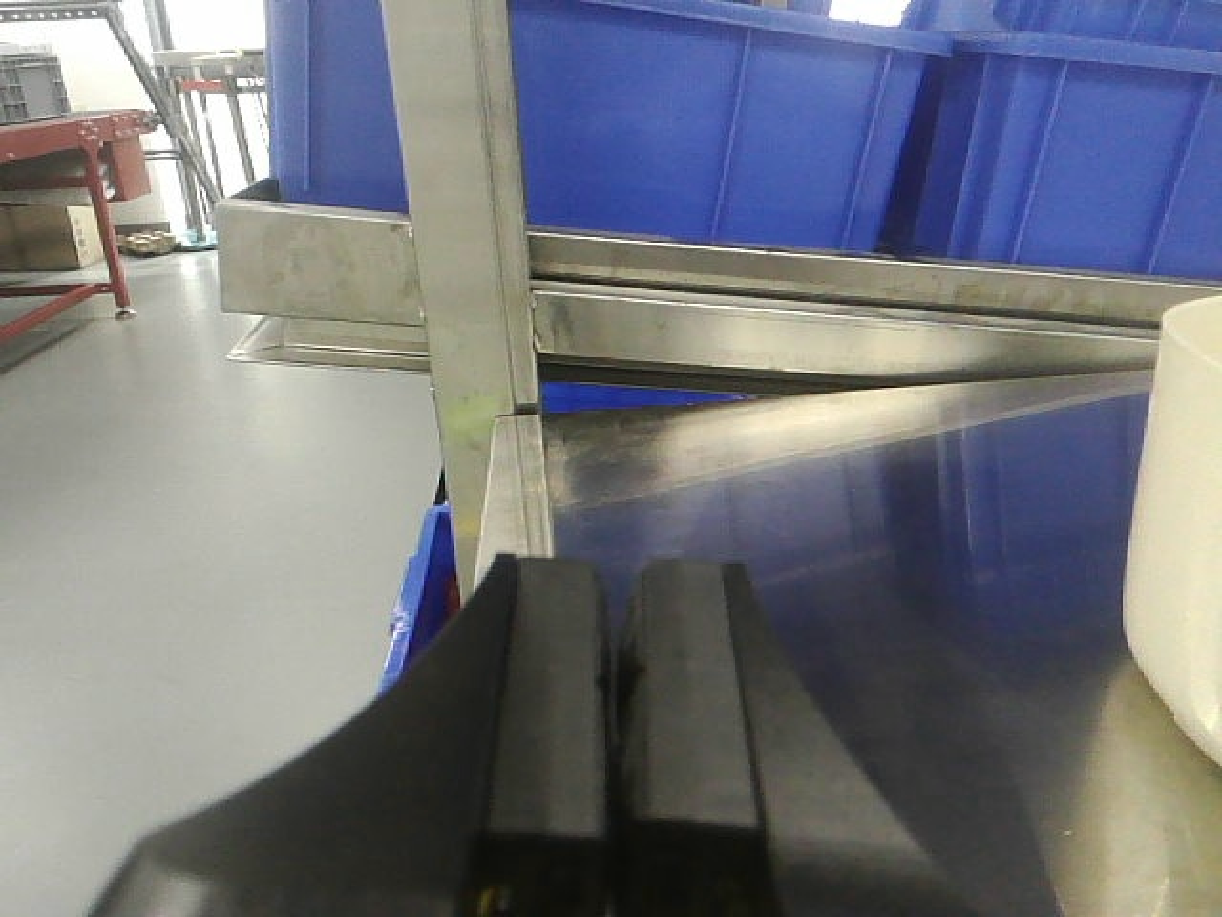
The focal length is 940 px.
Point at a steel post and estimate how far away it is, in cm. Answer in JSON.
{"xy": [461, 232], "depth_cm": 52.5}
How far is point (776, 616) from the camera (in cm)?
35.5
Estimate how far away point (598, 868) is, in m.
0.071
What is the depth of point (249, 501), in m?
2.005
